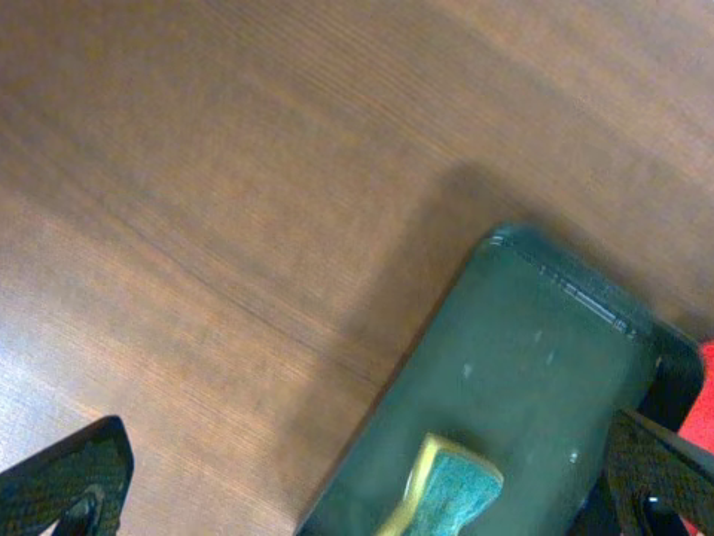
The depth of the point at [191, 422] is 326 mm.
The point at [592, 23] and the point at [589, 291] sit about 214 mm from each other.
The depth of the point at [380, 54] is 354 mm.
The camera is separated from the point at [2, 128] by 323 mm.
In the real scene, the point at [432, 332] and the point at [2, 128] are separated by 319 mm, point to point.
